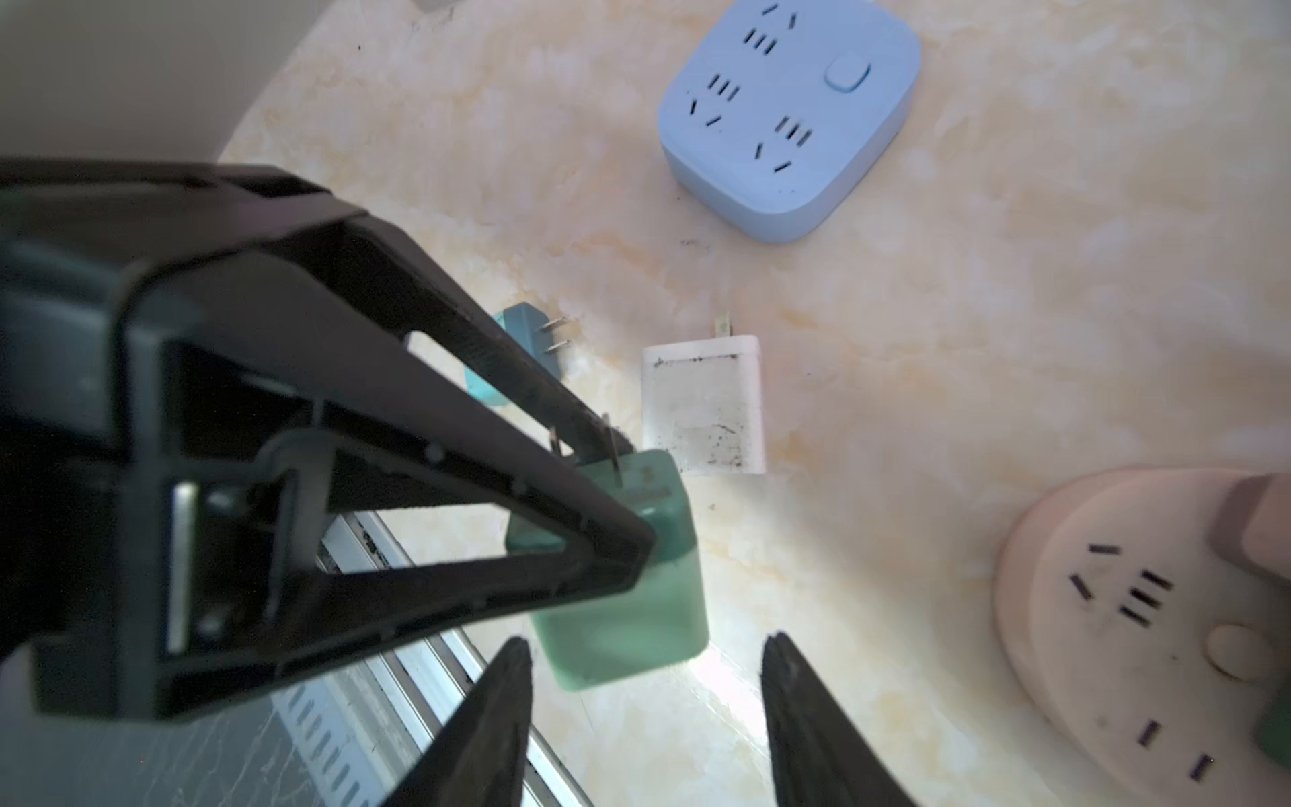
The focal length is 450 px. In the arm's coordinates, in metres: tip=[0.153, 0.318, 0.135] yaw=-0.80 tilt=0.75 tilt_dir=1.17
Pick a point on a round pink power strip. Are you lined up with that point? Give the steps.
Round pink power strip: at (1145, 634)
Spot straight below the gripper: (733, 581)
Gap right in the picture ≈ 0.132 m
Gap up in the picture ≈ -0.004 m
Picture right, in the arm's axes = (cos(yaw), sin(yaw)) = (cos(-0.80), sin(-0.80)) = (0.697, -0.717)
Picture up, in the arm's axes = (-sin(yaw), cos(yaw)) = (0.717, 0.697)
Move = gap right × picture right + gap up × picture up = 0.132 × (0.697, -0.717) + (-0.004) × (0.717, 0.697) = (0.089, -0.097) m
Target = tip + move = (0.153, 0.318) + (0.089, -0.097) = (0.242, 0.221) m
Length of the move = √(0.089² + (-0.097)²) = 0.132 m
Lined up (within 0.02 m)? 0.132 ≥ 0.02, so no
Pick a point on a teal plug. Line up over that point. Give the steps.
Teal plug: at (522, 321)
Spot straight below the gripper: (733, 581)
Gap right in the picture ≈ -0.102 m
Gap up in the picture ≈ 0.122 m
Picture right, in the arm's axes = (cos(yaw), sin(yaw)) = (cos(-0.80), sin(-0.80)) = (0.697, -0.717)
Picture up, in the arm's axes = (-sin(yaw), cos(yaw)) = (0.717, 0.697)
Move = gap right × picture right + gap up × picture up = -0.102 × (0.697, -0.717) + 0.122 × (0.717, 0.697) = (0.016, 0.158) m
Target = tip + move = (0.153, 0.318) + (0.016, 0.158) = (0.169, 0.476) m
Length of the move = √(0.016² + 0.158²) = 0.159 m
Already lined up (within 0.02 m)? 0.159 ≥ 0.02, so no
